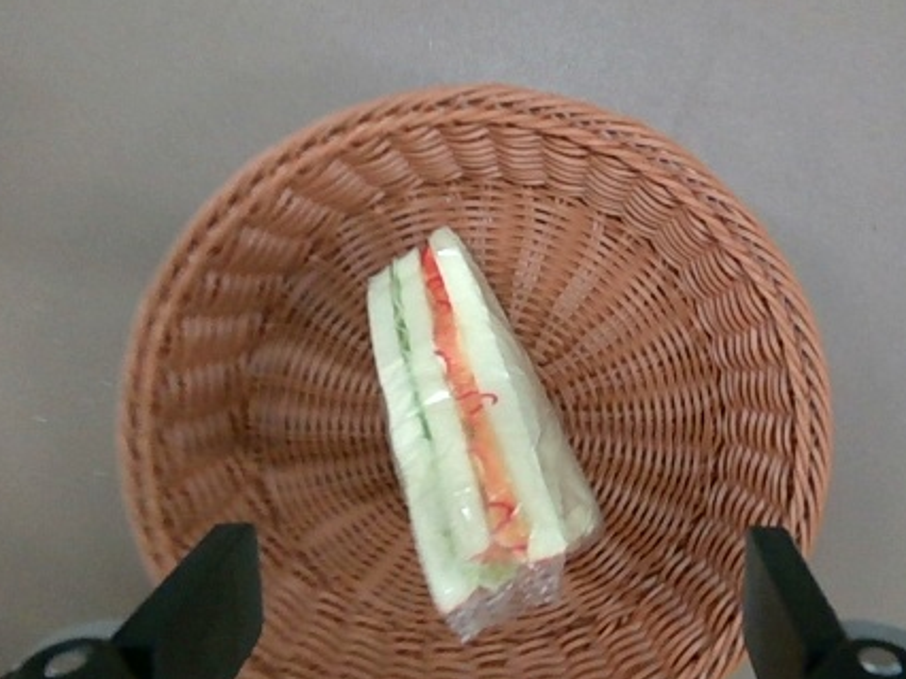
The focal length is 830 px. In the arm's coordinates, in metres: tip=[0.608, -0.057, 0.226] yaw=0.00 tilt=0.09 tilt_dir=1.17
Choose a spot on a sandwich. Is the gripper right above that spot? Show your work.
Sandwich: at (468, 435)
Where the gripper would land: (520, 388)
Gap right in the picture ≈ -0.019 m
Gap up in the picture ≈ -0.014 m
Picture right, in the arm's axes = (cos(yaw), sin(yaw)) = (cos(0.00), sin(0.00)) = (1.000, 0.000)
Picture up, in the arm's axes = (-sin(yaw), cos(yaw)) = (0.000, 1.000)
Move = gap right · picture right + gap up · picture up = -0.019 · (1.000, 0.000) + (-0.014) · (0.000, 1.000) = (-0.019, -0.014) m
Goal = tip + move = (0.608, -0.057) + (-0.019, -0.014) = (0.589, -0.071) m
Distance to move = √((-0.019)² + (-0.014)²) = 0.024 m
Lined up (within 0.02 m)? 0.024 ≥ 0.02, so no
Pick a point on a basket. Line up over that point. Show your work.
Basket: at (713, 307)
Where the gripper would land: (520, 388)
Gap right in the picture ≈ 0.085 m
Gap up in the picture ≈ 0.021 m
Picture right, in the arm's axes = (cos(yaw), sin(yaw)) = (cos(0.00), sin(0.00)) = (1.000, 0.000)
Picture up, in the arm's axes = (-sin(yaw), cos(yaw)) = (0.000, 1.000)
Move = gap right · picture right + gap up · picture up = 0.085 · (1.000, 0.000) + 0.021 · (0.000, 1.000) = (0.085, 0.021) m
Goal = tip + move = (0.608, -0.057) + (0.085, 0.021) = (0.693, -0.036) m
Distance to move = √(0.085² + 0.021²) = 0.088 m
Lined up already (within 0.02 m)? 0.088 ≥ 0.02, so no
